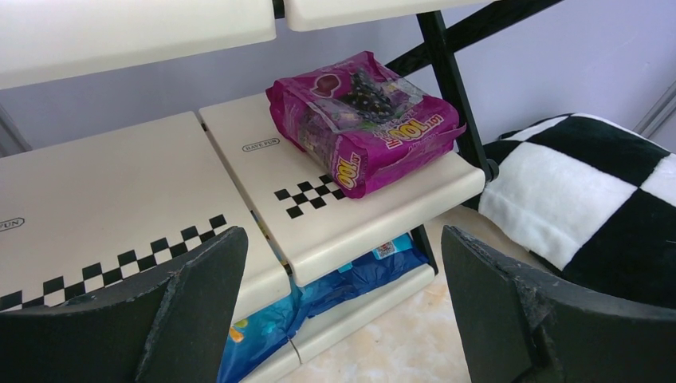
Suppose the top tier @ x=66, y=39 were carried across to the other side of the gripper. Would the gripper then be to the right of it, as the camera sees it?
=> No
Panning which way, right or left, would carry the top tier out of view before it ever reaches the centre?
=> Right
